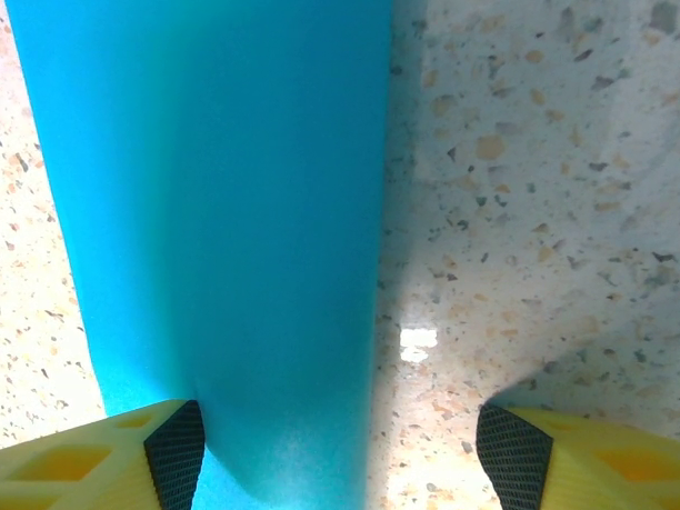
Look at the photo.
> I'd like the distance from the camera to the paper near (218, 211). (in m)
0.087 meters
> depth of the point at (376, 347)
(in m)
0.092 meters
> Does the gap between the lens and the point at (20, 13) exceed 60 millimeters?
Yes
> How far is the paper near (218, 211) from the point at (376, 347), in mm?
43 millimeters
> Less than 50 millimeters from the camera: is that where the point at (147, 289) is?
No
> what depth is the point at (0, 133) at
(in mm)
106 millimeters
